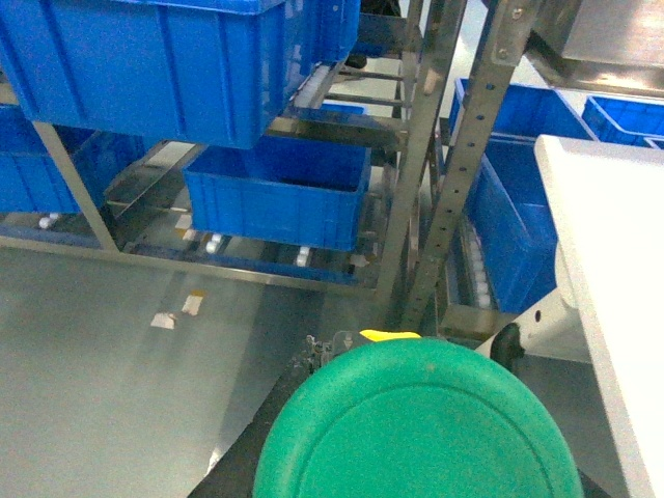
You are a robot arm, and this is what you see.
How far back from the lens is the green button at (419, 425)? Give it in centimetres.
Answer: 6.2 centimetres
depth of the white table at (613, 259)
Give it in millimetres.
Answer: 397 millimetres
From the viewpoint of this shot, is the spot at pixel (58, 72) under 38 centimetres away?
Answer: nope
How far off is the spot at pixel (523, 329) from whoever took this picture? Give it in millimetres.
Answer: 645 millimetres
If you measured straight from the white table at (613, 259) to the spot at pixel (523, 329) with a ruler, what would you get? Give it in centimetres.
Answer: 27.3 centimetres
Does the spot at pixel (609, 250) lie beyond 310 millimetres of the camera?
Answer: yep
